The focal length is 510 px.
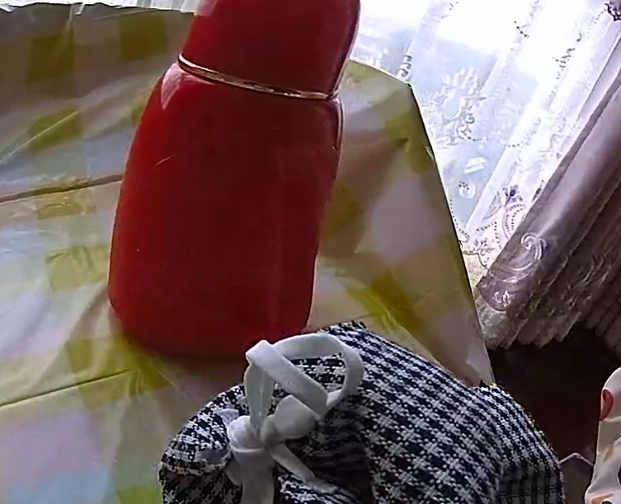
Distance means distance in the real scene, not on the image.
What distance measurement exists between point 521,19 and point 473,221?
0.58 m

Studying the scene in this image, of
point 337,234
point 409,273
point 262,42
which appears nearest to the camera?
point 262,42

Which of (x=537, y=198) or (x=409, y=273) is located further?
(x=537, y=198)

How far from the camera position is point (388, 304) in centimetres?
41.2

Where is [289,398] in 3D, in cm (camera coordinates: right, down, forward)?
(-0.4, 2.7, 9.3)

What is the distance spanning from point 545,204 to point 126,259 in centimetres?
113.7

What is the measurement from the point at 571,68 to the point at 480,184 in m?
0.38

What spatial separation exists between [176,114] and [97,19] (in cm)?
39.2

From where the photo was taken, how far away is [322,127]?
26.9 centimetres

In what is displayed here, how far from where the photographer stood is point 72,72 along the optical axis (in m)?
0.52

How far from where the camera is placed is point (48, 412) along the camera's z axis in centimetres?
24.6

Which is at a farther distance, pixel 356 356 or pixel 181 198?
pixel 181 198

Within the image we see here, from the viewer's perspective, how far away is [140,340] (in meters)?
0.31

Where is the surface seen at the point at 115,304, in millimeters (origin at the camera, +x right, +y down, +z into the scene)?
(-127, 28, 313)

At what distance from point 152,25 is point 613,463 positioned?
62.9 centimetres

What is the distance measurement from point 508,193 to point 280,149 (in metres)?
1.18

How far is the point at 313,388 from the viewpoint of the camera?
9.2 centimetres

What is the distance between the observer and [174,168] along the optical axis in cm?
25.5

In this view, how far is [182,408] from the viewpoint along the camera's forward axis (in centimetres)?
27.4

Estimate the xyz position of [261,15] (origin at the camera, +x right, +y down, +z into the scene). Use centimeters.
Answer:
(-2.9, -12.1, 23.8)

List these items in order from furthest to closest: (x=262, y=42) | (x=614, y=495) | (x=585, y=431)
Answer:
(x=585, y=431) > (x=262, y=42) > (x=614, y=495)

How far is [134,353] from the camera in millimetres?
300

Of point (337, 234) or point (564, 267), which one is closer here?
point (337, 234)
